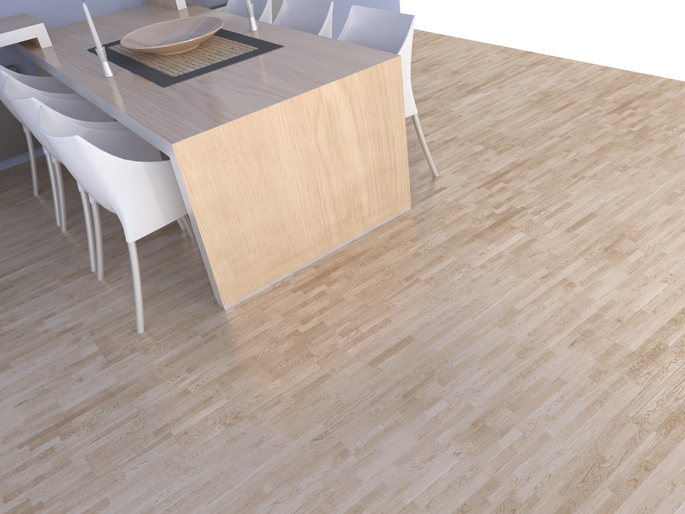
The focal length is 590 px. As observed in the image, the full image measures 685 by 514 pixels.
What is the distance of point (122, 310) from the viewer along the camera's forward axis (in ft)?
7.96

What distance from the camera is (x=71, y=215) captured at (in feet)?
10.4

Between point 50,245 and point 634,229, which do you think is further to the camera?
point 50,245

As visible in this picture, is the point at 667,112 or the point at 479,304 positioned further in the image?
the point at 667,112

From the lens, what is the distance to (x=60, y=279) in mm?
2676

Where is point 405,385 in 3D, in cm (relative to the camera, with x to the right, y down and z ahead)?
(20, 41, 192)

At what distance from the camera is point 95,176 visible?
2014mm

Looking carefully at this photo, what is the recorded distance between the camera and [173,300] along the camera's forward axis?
8.00ft

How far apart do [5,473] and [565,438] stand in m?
1.69

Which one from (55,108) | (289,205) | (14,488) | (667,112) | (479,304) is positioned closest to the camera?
(14,488)

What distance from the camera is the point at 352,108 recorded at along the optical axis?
2323 millimetres

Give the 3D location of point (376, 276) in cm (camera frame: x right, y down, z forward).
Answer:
(14, 8, 240)

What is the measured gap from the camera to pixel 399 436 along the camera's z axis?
5.77 feet

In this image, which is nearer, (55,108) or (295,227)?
(295,227)

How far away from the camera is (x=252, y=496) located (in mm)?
1658

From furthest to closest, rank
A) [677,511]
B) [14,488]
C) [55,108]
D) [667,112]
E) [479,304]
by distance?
[667,112]
[55,108]
[479,304]
[14,488]
[677,511]

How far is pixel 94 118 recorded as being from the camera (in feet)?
9.45

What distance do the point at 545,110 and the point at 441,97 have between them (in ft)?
2.23

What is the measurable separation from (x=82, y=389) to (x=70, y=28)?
8.14 ft

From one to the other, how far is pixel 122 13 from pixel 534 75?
2698 mm

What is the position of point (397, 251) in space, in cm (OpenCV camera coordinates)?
(23, -2, 252)

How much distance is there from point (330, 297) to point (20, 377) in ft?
3.87

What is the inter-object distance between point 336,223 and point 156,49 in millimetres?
1137
